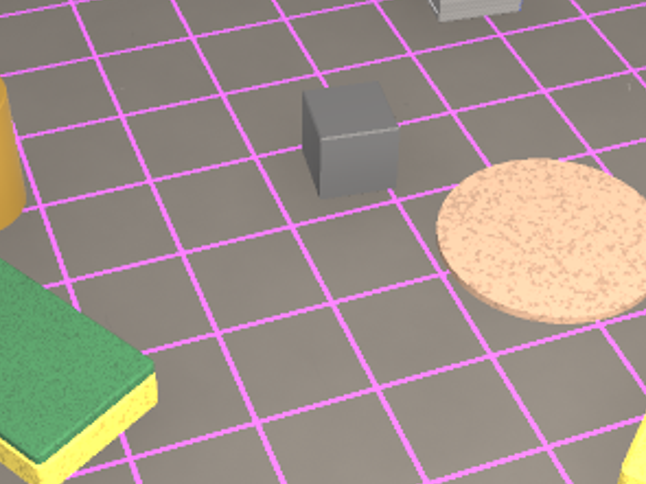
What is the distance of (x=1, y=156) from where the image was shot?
1.982 feet

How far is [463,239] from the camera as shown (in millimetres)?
619

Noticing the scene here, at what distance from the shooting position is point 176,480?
528mm

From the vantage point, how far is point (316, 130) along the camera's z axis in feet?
2.047

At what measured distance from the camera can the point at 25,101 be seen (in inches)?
27.27

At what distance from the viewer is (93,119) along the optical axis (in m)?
0.684

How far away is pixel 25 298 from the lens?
0.562 meters

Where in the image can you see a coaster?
(552, 242)
